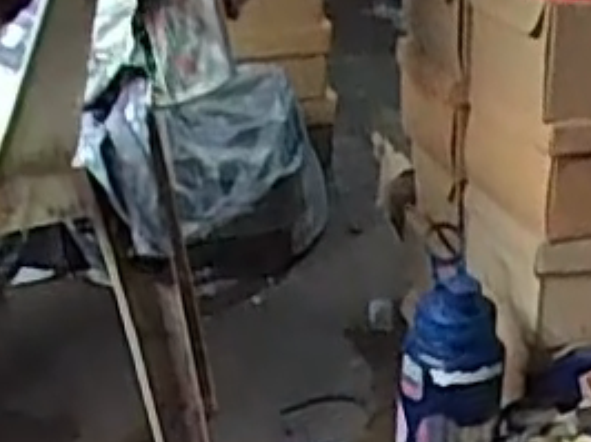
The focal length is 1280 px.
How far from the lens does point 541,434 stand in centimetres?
106.2

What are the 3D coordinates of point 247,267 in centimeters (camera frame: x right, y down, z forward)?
(-6.4, 6.3, 172.8)

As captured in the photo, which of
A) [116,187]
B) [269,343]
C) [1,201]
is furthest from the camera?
[269,343]

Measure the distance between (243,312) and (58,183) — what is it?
0.737m

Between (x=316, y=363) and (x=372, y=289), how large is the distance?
0.197 m

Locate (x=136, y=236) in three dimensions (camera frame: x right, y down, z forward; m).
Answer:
(-0.135, 0.014, 1.095)

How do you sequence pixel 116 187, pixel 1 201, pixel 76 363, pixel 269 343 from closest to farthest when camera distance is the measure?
pixel 1 201, pixel 116 187, pixel 76 363, pixel 269 343

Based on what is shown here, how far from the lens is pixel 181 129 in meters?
1.606

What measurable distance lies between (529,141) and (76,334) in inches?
29.68

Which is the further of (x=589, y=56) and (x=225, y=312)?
(x=225, y=312)

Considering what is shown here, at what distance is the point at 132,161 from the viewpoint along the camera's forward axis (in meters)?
1.089

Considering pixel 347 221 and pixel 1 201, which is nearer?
pixel 1 201

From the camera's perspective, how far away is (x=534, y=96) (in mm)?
1063

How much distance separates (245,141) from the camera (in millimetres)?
1696

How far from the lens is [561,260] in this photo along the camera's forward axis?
110.4cm

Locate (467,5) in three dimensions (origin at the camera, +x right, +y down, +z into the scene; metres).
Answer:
(0.163, -0.203, 1.220)

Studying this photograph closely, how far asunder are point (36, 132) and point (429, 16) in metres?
0.436

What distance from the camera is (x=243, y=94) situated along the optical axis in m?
1.707

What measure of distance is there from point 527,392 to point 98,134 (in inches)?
17.69

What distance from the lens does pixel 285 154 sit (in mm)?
1723

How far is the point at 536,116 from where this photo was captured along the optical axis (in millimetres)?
1059

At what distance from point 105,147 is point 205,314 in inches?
23.90
